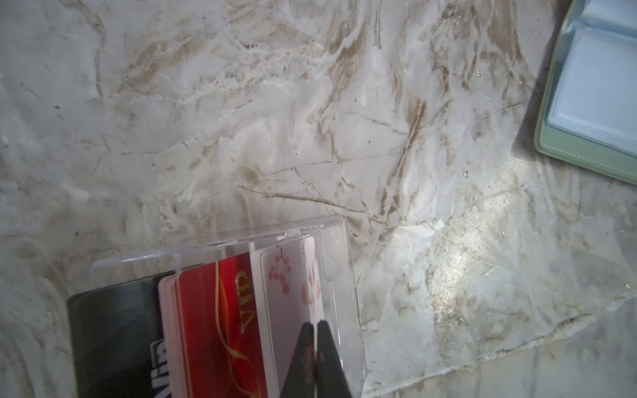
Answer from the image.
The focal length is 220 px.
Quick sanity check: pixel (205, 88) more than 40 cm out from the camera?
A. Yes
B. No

B

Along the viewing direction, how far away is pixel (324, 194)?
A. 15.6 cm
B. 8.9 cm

A

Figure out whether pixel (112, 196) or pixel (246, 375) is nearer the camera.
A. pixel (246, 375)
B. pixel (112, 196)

A

